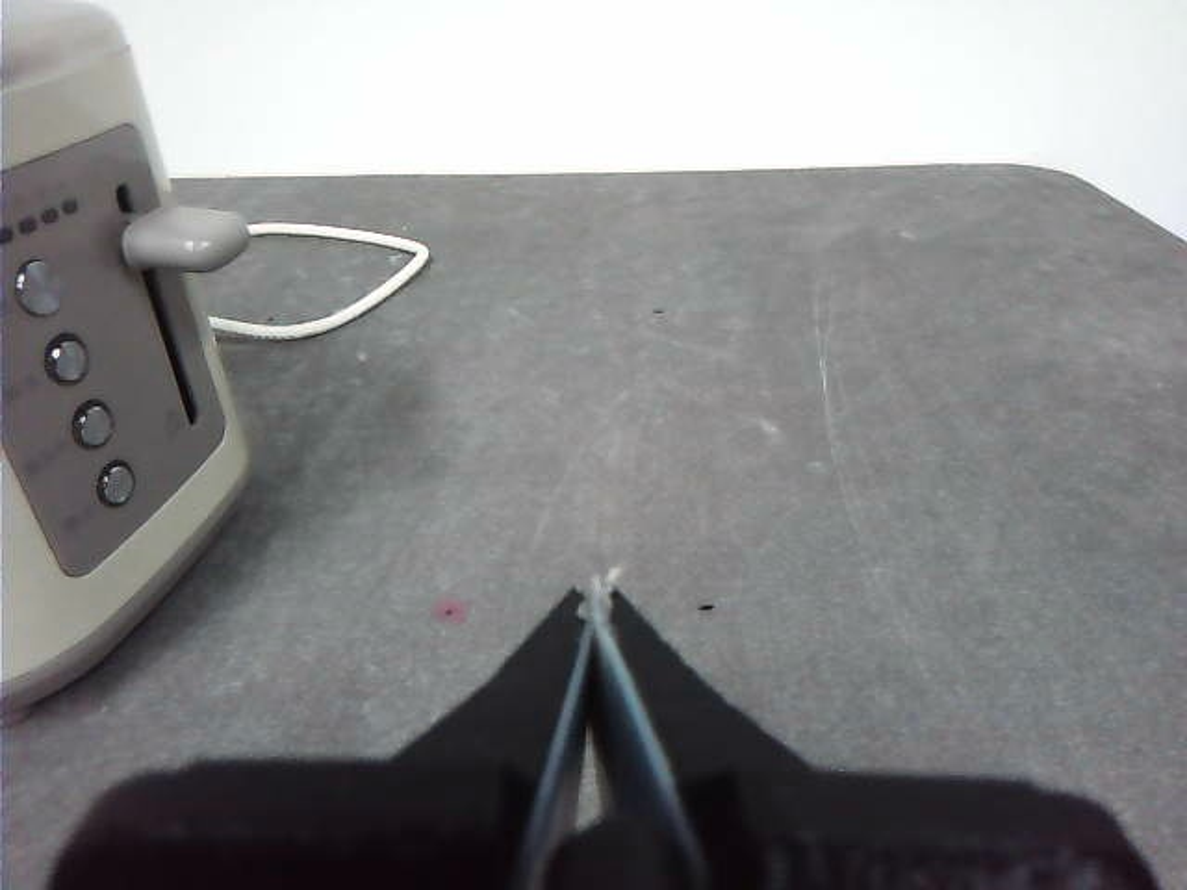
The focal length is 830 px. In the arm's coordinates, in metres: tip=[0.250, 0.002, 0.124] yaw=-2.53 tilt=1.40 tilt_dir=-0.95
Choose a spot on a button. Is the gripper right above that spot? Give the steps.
Button: at (182, 240)
Where the gripper would land: below the picture
Gap right in the picture: about -0.124 m
Gap up in the picture: about 0.137 m
Picture right, in the arm's axes = (cos(yaw), sin(yaw)) = (cos(-2.53), sin(-2.53)) = (-0.819, -0.574)
Picture up, in the arm's axes = (-sin(yaw), cos(yaw)) = (0.574, -0.819)
Move = gap right * picture right + gap up * picture up = -0.124 * (-0.819, -0.574) + 0.137 * (0.574, -0.819) = (0.180, -0.041) m
New position = tip + move = (0.250, 0.002) + (0.180, -0.041) = (0.430, -0.039) m
Length of the move = sqrt(0.180^2 + (-0.041)^2) = 0.185 m
Lined up (within 0.02 m)? 0.185 >= 0.02, so no
